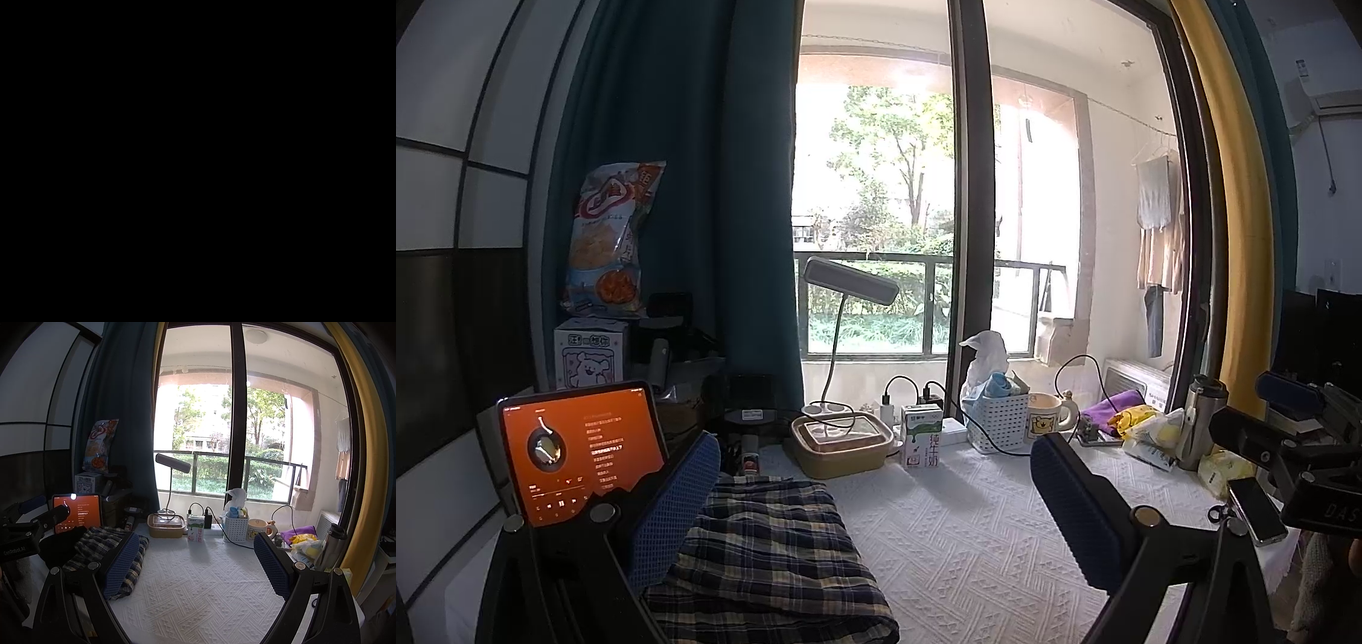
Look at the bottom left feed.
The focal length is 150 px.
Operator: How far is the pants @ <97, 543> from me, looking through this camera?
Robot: 393 millimetres
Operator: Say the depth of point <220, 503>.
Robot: 1926 millimetres
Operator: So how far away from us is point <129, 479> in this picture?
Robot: 726 millimetres
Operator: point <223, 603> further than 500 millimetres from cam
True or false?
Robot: false
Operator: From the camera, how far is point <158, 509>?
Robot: 730 millimetres
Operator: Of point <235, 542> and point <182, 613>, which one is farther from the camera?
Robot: point <235, 542>
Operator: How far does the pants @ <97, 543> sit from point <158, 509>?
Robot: 370 millimetres
